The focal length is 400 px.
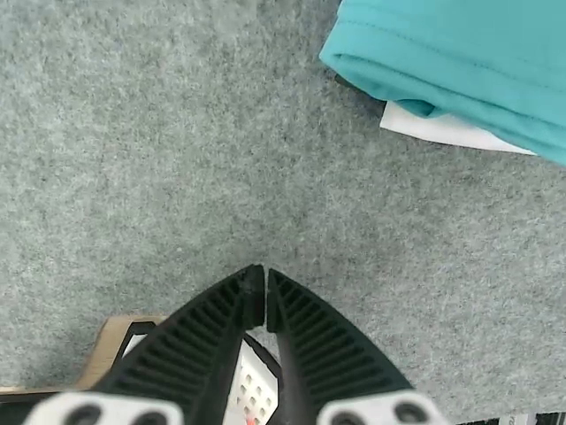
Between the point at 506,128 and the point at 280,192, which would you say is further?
the point at 280,192

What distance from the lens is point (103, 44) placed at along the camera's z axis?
0.638 ft

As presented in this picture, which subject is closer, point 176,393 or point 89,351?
point 176,393

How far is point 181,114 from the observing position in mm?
206

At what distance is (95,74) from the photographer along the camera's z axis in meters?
0.199

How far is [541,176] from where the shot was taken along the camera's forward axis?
221 mm

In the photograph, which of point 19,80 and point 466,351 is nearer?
point 19,80

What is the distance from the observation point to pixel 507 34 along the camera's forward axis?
0.144 m

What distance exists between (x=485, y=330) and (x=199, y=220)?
0.629 feet

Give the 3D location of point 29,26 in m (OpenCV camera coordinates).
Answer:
(-0.126, -0.090, 0.191)

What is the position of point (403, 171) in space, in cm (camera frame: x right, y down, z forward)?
(6.1, -2.3, 21.8)

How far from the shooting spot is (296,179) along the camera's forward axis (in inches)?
8.60

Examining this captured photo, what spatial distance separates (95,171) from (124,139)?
0.081 ft

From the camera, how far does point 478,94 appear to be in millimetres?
156

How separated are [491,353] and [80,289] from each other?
262 mm

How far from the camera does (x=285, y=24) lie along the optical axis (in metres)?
0.192

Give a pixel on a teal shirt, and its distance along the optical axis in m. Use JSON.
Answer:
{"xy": [460, 62], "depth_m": 0.151}

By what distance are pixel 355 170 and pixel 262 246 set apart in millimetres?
69
